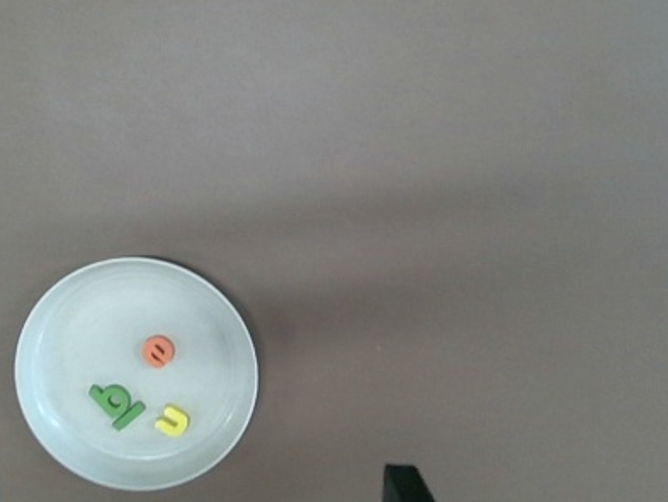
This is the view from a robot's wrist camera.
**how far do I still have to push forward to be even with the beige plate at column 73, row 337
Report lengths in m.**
0.384m

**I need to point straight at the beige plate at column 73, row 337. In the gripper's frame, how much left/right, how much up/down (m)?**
0.124m to the left, 0.069m down

